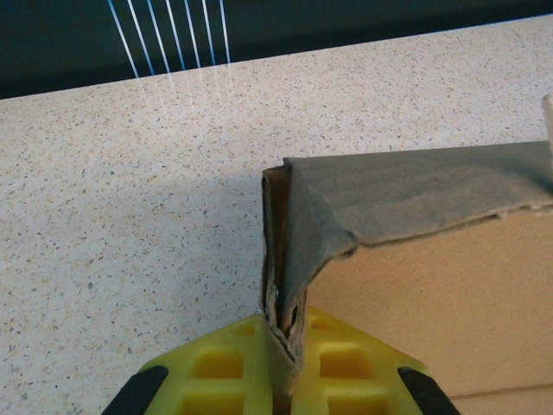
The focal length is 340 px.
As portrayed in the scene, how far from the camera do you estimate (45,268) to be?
240 millimetres

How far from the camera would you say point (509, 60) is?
396mm

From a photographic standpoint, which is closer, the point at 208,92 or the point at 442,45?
the point at 208,92

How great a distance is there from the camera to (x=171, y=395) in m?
0.06

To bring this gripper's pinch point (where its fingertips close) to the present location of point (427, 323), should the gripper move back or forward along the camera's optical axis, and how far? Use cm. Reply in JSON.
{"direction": "forward", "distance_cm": 6.1}

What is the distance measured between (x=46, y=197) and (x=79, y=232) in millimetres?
53

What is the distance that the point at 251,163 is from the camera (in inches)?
11.78

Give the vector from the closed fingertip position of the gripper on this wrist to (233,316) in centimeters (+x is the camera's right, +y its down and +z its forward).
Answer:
(-2.9, 3.7, 12.6)

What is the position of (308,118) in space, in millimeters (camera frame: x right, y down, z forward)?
(32, -89, 336)

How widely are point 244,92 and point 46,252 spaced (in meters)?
0.24

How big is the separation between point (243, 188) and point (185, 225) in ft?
0.19

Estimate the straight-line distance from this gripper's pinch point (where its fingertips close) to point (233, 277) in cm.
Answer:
14.7

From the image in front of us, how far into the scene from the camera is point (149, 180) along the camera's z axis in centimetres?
28.8

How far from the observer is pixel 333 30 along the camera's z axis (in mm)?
422

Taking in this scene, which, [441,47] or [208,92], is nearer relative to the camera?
[208,92]

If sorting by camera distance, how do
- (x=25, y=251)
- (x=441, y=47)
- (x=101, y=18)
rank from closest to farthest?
(x=25, y=251) → (x=101, y=18) → (x=441, y=47)

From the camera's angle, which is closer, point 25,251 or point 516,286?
point 516,286

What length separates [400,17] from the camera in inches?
17.01

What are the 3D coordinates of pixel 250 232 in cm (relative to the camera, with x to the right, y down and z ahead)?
(-2.0, 1.9, 25.7)

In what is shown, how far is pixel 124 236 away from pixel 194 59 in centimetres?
24.6

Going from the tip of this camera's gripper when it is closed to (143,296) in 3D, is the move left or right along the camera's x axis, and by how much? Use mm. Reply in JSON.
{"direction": "left", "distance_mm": 92}

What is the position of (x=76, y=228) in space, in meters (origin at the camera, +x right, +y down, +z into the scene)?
(-0.156, 0.017, 0.260)

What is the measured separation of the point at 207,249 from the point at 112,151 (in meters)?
0.14

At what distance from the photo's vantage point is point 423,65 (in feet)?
1.28

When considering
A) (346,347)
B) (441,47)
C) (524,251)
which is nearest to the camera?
(346,347)

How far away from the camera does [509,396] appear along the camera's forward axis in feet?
0.59
